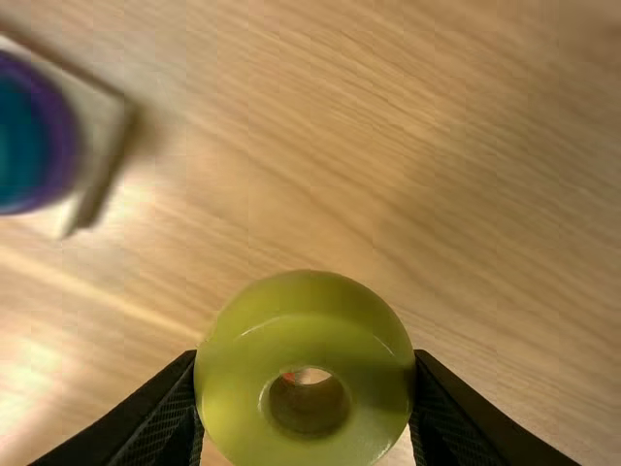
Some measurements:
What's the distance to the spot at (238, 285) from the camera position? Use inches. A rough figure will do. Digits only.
9
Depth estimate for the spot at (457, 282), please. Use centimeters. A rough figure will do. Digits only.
23
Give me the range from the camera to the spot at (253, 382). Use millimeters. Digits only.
81
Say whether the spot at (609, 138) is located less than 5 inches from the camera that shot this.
No.
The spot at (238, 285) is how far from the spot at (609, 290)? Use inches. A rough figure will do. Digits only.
9
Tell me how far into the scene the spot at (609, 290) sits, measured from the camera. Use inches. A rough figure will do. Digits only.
9
